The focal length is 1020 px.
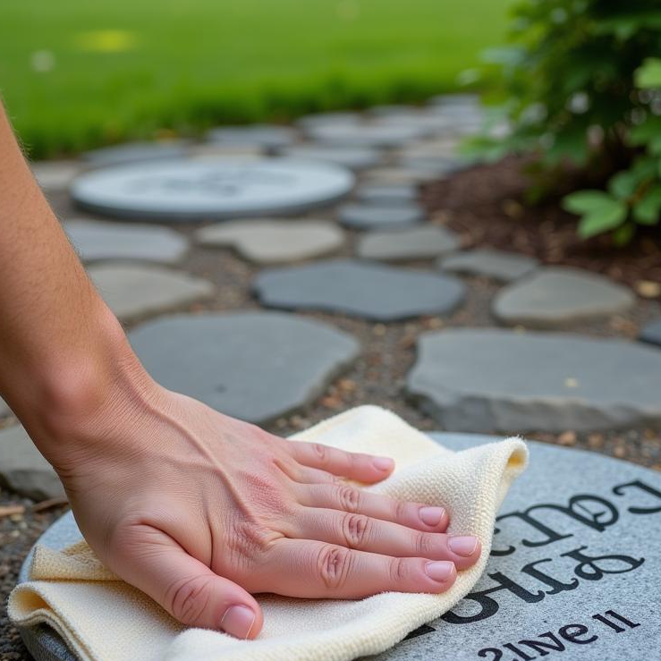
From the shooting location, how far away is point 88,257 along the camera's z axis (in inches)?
115

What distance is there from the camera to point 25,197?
1082 millimetres

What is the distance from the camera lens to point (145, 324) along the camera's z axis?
2.41 meters

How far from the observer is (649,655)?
1113 millimetres

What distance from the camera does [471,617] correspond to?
120 cm

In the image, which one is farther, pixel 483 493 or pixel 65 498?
pixel 65 498

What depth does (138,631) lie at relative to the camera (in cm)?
116

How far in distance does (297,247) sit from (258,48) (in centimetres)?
436

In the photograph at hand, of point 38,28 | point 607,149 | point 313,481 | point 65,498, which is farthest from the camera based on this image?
point 38,28

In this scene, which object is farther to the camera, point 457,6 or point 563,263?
point 457,6

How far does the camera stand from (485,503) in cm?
126

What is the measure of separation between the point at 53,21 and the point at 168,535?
862 centimetres

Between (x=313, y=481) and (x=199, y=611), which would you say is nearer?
(x=199, y=611)

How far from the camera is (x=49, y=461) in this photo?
1.17 meters

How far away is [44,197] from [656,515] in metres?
0.93

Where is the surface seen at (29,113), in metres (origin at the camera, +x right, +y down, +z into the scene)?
(-1.33, -0.96, 4.54)

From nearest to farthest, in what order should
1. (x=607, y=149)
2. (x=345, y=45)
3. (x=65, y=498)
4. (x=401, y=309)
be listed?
(x=65, y=498) < (x=401, y=309) < (x=607, y=149) < (x=345, y=45)

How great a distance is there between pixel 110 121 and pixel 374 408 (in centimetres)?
335

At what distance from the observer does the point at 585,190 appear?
321 centimetres

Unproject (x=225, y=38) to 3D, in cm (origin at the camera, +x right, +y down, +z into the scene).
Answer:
(-78, -219, 769)

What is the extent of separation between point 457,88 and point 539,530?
15.7 feet

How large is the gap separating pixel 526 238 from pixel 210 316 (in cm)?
108

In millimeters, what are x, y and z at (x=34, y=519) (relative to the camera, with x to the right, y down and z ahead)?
(-469, 299, 1637)
